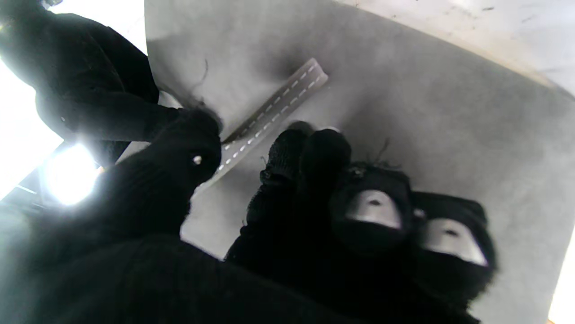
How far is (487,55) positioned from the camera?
0.139m

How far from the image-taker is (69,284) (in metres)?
0.047

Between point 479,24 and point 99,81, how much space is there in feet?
0.686

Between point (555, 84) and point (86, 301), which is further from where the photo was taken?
point (555, 84)

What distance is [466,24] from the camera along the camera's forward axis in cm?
13.4

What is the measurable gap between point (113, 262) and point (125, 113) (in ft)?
0.316

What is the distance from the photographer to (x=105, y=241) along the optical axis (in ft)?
0.181

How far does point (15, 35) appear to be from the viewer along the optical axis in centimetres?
13.1

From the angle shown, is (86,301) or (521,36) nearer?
(86,301)

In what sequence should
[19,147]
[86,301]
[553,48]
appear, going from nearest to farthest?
[86,301]
[553,48]
[19,147]

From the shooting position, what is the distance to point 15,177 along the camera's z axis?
0.949 m

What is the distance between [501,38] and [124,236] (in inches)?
7.36

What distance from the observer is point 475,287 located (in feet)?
0.205

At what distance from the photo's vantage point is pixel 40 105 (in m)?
0.132

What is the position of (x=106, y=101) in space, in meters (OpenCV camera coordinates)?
(-0.090, -0.031, 0.122)

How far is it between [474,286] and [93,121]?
161 mm

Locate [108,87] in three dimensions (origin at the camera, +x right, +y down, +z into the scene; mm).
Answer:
(-98, -42, 134)

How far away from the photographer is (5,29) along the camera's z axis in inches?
5.10

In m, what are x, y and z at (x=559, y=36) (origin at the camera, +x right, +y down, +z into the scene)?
(0.126, -0.059, 0.109)

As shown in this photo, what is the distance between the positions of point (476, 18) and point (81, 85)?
21.1 cm

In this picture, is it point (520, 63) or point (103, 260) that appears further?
point (520, 63)

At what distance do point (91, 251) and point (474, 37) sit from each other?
19.3 centimetres

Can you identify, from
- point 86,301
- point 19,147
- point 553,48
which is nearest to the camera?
point 86,301
